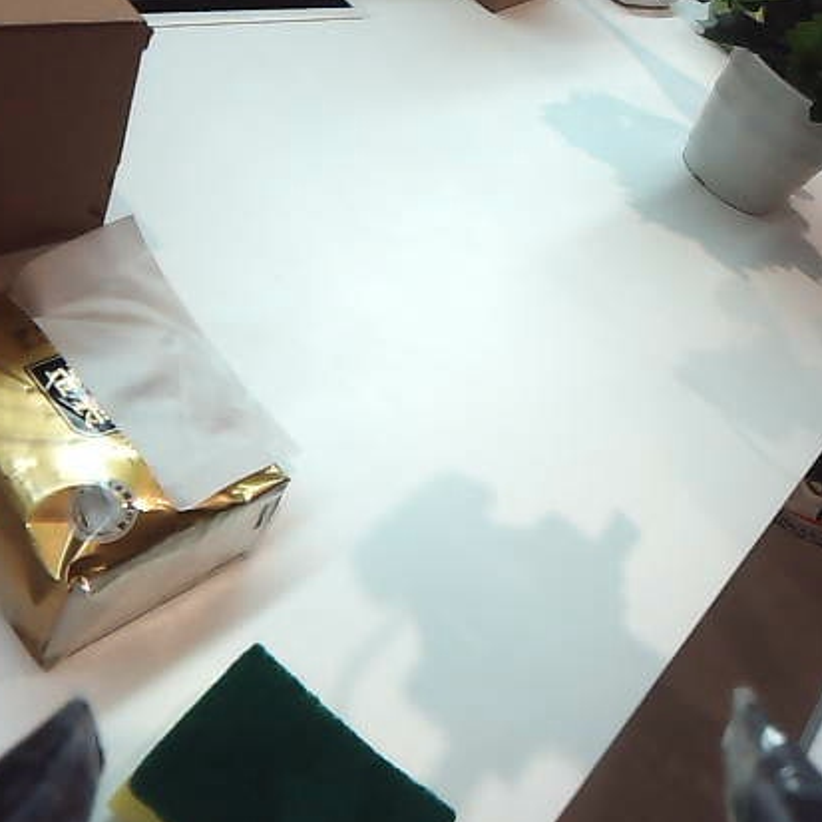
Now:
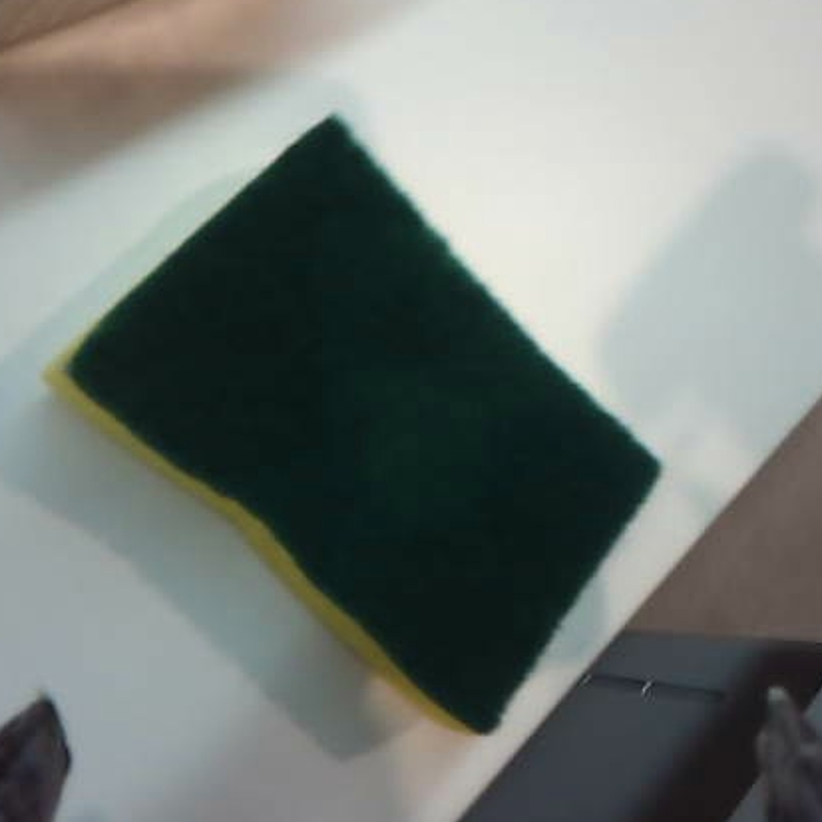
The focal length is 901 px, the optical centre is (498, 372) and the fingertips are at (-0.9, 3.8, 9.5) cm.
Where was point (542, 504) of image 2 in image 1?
out of view
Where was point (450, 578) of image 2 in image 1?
out of view
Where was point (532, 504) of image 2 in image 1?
out of view
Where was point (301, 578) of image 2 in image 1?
out of view
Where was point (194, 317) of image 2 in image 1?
[187, 752]
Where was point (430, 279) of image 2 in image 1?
[311, 720]
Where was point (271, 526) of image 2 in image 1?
out of view
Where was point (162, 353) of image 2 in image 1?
[171, 772]
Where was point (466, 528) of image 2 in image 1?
out of view
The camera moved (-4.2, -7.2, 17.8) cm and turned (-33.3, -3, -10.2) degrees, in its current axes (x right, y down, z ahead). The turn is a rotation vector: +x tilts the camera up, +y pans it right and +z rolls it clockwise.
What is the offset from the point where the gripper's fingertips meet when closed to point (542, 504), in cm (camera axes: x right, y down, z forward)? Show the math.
Match in image 1: out of view, so can't triangulate
Estimated depth ≈ 18.1 cm
Right of the camera = (x - centre x) * depth / focal length = (542 - 498) * 18.1 / 901 = 0.9 cm
Down from the camera = (y - centre y) * depth / focal length = (504 - 372) * 18.1 / 901 = 2.7 cm
From the fingertips = (right, down, depth) - fingertips = (0.9, 2.7, 18.1) - (-0.9, 3.8, 9.5) = (1.8, -1.1, 8.6) cm
Between the fingers? no
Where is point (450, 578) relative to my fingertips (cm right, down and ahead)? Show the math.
Match in image 1: out of view, so can't triangulate
Estimated depth ≈ 17.0 cm
Right of the camera = (x - centre x) * depth / focal length = (450 - 498) * 17.0 / 901 = -0.9 cm
Down from the camera = (y - centre y) * depth / focal length = (578 - 372) * 17.0 / 901 = 3.9 cm
From the fingertips = (right, down, depth) - fingertips = (-0.9, 3.9, 17.0) - (-0.9, 3.8, 9.5) = (0.0, 0.1, 7.5) cm
Between the fingers? no
